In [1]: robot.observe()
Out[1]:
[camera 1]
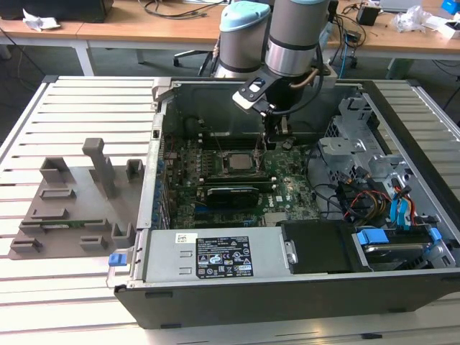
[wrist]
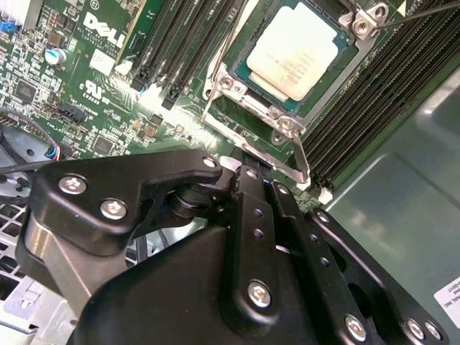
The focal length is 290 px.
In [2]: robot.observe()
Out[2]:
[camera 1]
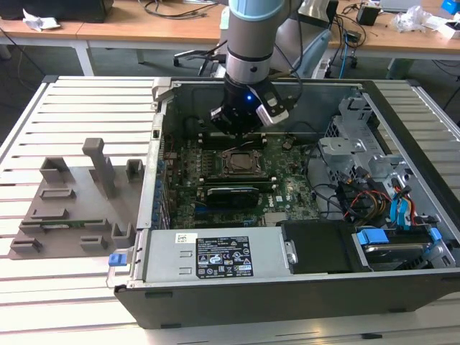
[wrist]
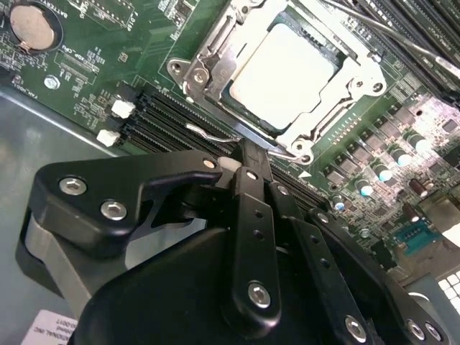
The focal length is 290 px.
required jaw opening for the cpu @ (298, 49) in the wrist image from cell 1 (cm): 4
